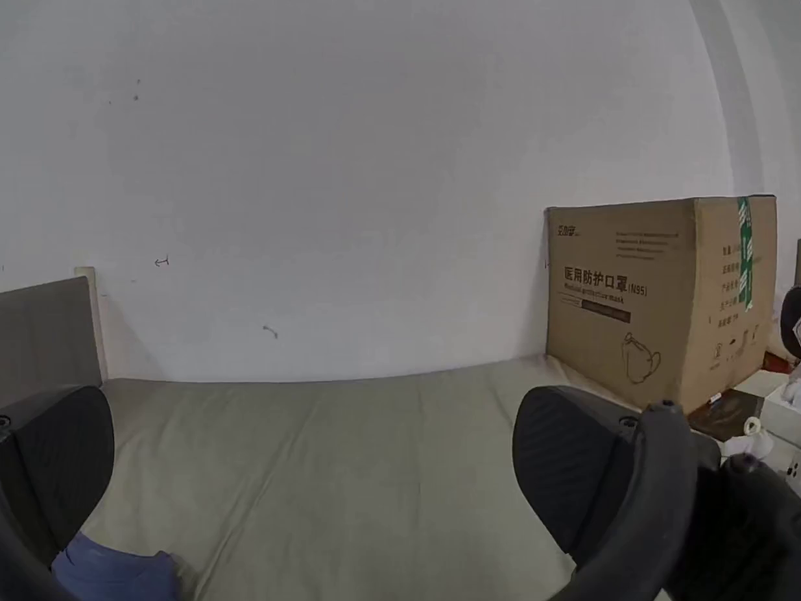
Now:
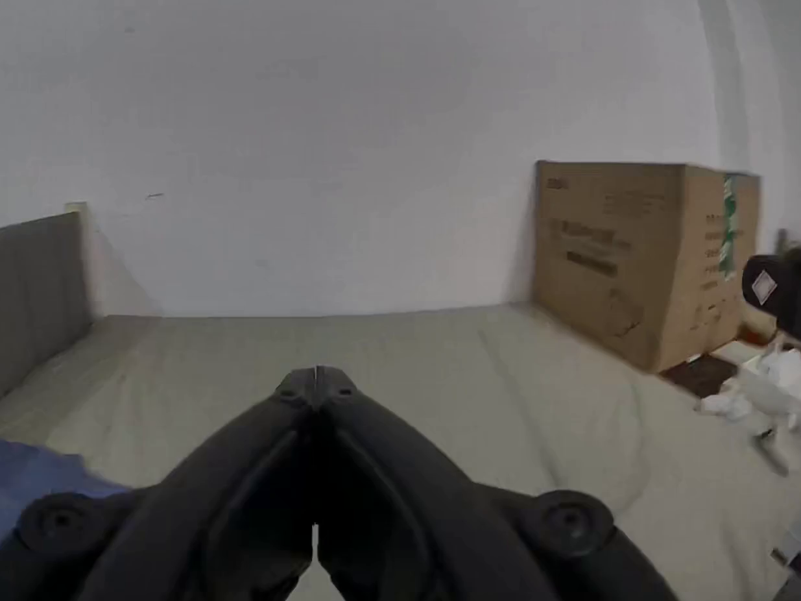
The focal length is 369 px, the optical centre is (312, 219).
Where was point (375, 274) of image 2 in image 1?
[384, 336]
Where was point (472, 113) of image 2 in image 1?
[475, 166]
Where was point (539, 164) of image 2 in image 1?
[548, 211]
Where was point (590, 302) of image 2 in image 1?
[607, 350]
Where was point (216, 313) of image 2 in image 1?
[223, 377]
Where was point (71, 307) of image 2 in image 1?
[78, 369]
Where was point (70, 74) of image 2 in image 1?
[77, 140]
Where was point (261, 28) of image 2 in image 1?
[259, 93]
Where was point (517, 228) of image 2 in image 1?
[529, 279]
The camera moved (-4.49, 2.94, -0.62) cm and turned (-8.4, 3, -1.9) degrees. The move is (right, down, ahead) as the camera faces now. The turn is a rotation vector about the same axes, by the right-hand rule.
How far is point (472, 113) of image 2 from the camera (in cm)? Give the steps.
Match in image 1: (475, 166)
Lens distortion: too large to triangulate
Depth by eye ≈ 107.2 cm
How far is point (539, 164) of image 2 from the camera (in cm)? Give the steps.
Match in image 1: (548, 211)
Lens distortion: too large to triangulate
Depth by eye ≈ 109.9 cm
